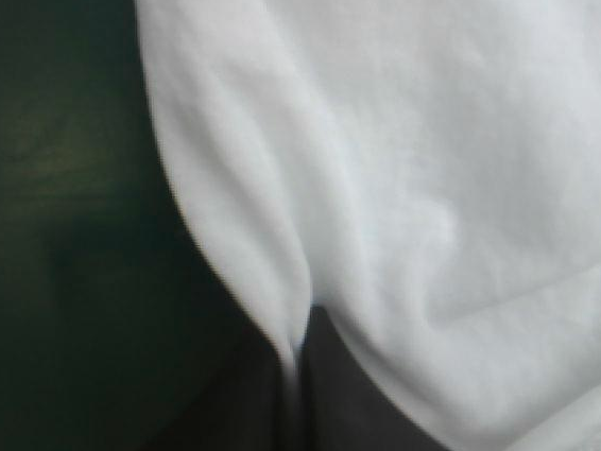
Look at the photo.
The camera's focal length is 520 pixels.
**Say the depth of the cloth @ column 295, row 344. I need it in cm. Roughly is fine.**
10 centimeters.

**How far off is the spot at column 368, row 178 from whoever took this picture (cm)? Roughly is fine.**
11 centimeters.

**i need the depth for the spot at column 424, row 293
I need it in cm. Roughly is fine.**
11 centimeters.

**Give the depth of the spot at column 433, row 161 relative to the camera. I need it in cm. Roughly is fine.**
11 centimeters.

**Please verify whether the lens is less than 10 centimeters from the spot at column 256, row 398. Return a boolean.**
True

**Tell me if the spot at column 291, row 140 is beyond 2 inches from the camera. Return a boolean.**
True

